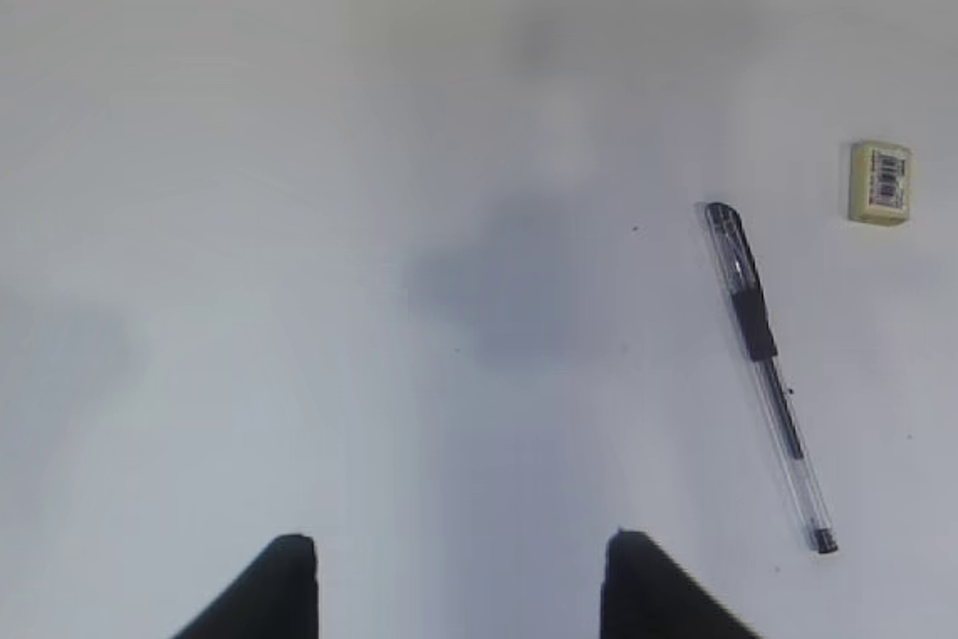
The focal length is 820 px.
Give the depth of the eraser relative to the camera. In centimeters, please. Round it. Say it as you would aloud. Answer: Thirty-five centimetres
Estimate the actual length of the eraser. In centimeters, please. Round it. Say it as you would aloud. Answer: Four centimetres
